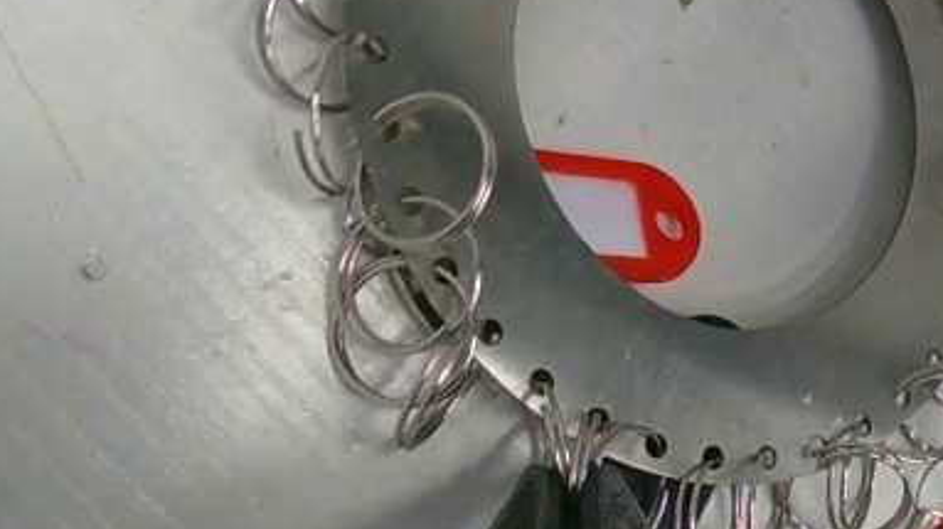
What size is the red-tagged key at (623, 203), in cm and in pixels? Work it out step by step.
Physical size ≈ 2.7 cm
Edges: (580, 155), (686, 272)
Size in pixels = √((686 - 580)² + (272 - 155)²) = 158 px
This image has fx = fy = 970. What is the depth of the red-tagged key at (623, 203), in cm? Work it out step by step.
Depth = focal length × physical size / size in pixels = 970 × 2.7 / 158 = 16.6 cm
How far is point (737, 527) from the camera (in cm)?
17.3
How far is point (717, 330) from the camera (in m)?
0.169
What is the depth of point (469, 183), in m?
0.149
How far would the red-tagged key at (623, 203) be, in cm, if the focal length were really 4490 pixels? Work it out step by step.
Depth = focal length × physical size / size in pixels = 4490 × 2.7 / 158 = 76.7 cm
